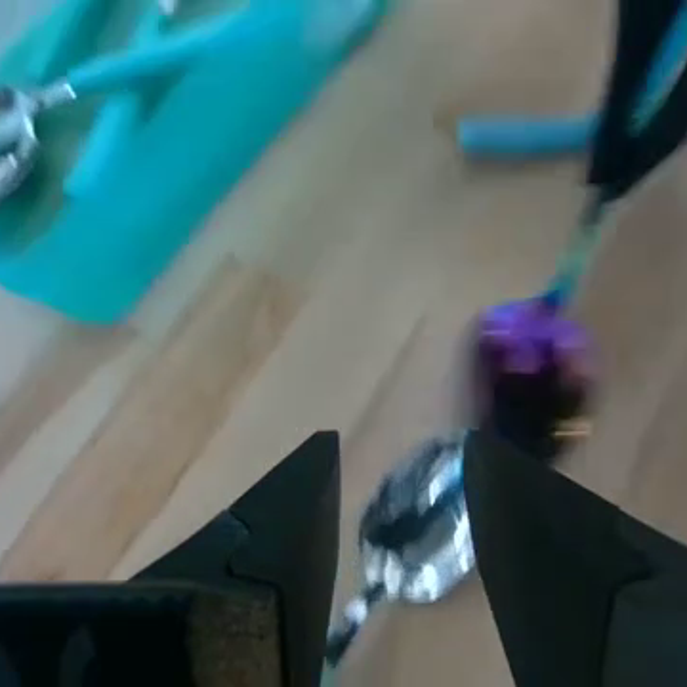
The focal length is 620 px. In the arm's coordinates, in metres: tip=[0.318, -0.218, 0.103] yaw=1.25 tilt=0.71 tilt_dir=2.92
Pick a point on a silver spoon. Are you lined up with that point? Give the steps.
Silver spoon: pixel (416, 525)
Spot straight below the gripper: (405, 520)
Gap right in the picture ~ 0.005 m
Gap up in the picture ~ -0.003 m
Picture right, in the arm's axes = (cos(yaw), sin(yaw)) = (cos(1.25), sin(1.25)) = (0.315, 0.949)
Picture up, in the arm's axes = (-sin(yaw), cos(yaw)) = (-0.949, 0.315)
Move = gap right * picture right + gap up * picture up = 0.005 * (0.315, 0.949) + (-0.003) * (-0.949, 0.315) = (0.004, 0.004) m
Goal = tip + move = (0.318, -0.218) + (0.004, 0.004) = (0.322, -0.214) m
Distance to move = sqrt(0.004**2 + 0.004**2) = 0.006 m
Lined up (within 0.02 m)? 0.006 < 0.02, so yes
